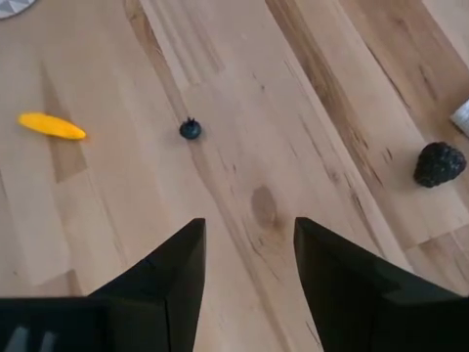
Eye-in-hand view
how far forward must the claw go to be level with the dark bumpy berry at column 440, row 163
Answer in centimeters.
About 7.2cm.
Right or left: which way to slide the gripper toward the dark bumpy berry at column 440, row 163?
Right.
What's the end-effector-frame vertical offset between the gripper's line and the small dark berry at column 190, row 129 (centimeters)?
0.8cm up.
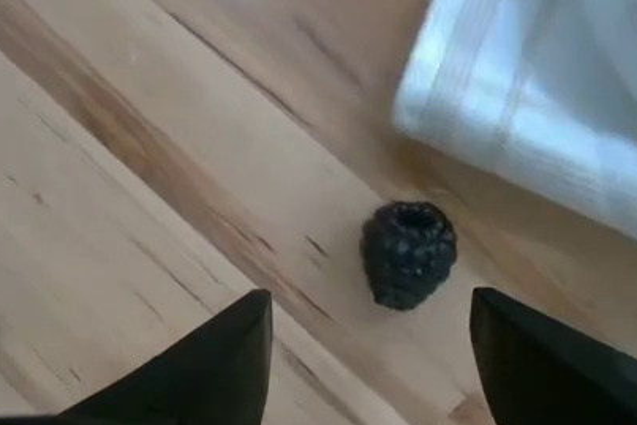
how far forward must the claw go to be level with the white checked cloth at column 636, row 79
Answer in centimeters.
About 0.9cm.
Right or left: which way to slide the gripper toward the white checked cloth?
Right.
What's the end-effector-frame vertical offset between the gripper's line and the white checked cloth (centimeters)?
4.7cm up.
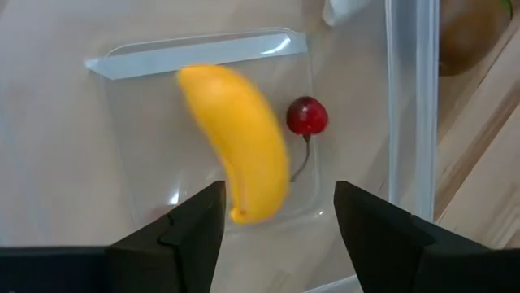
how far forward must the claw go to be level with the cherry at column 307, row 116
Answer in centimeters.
About 5.6cm.
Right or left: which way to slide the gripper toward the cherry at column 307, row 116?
Right.
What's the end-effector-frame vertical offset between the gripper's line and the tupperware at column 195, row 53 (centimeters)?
5.5cm up.
